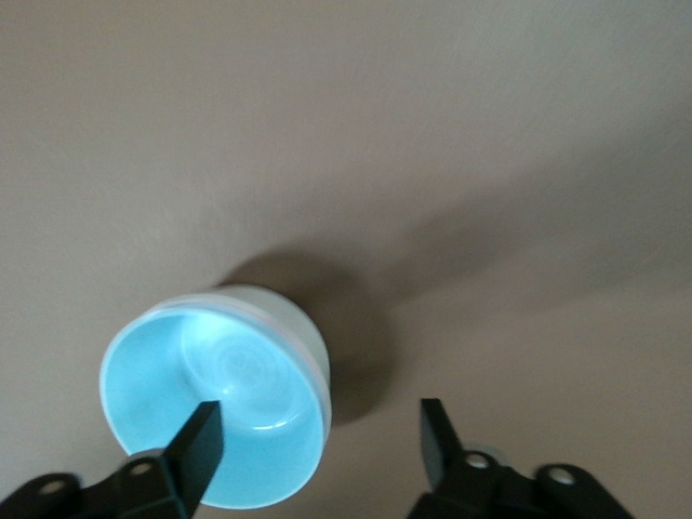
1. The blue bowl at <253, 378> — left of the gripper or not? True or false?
true
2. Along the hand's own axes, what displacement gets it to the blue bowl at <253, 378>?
left by 4.7 centimeters, down by 2.3 centimeters, forward by 9.1 centimeters
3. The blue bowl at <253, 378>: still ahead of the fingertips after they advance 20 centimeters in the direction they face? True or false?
false
